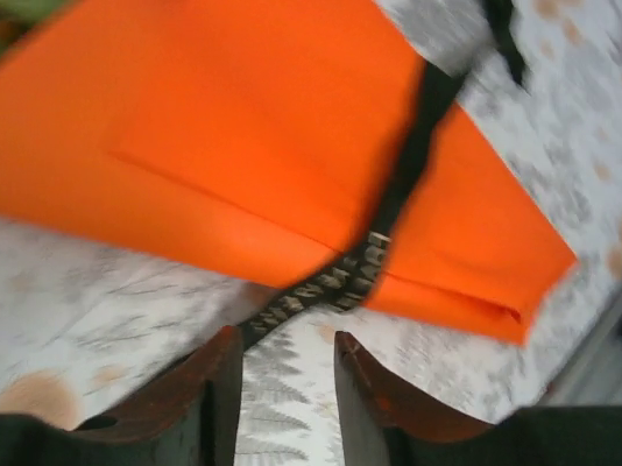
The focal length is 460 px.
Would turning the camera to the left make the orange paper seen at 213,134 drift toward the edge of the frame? No
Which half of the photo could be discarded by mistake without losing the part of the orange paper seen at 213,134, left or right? Right
